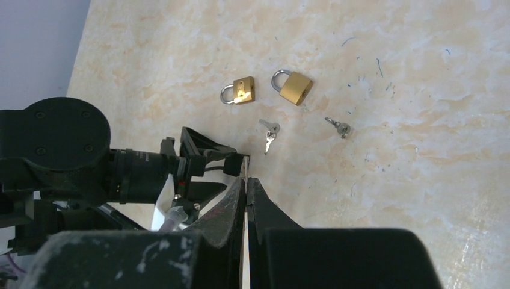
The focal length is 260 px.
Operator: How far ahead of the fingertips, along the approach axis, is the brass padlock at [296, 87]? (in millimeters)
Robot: 198 mm
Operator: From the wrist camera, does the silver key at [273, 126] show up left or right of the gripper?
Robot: right
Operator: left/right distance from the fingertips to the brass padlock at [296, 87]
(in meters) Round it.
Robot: right: 0.06 m
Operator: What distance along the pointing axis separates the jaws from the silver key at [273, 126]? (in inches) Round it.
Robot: 7 in
